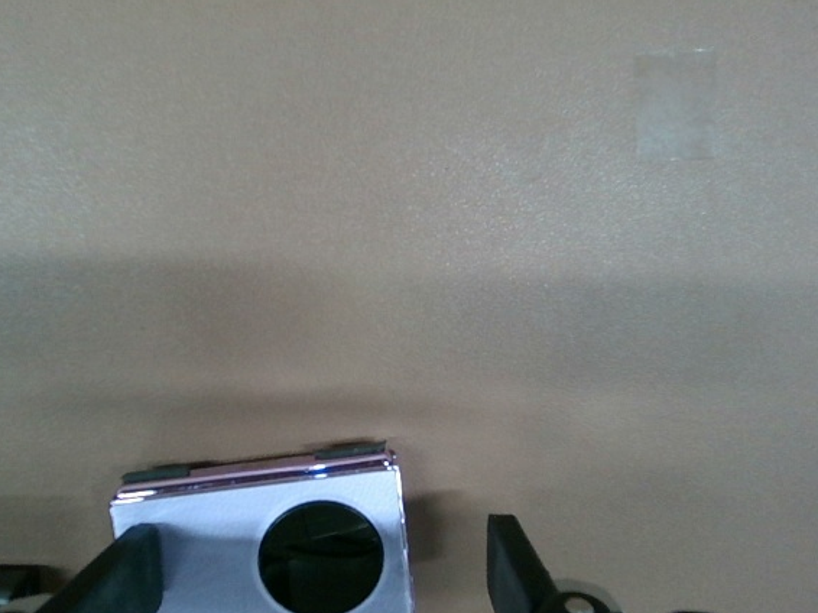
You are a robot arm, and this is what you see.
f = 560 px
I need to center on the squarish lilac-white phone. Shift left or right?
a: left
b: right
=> a: left
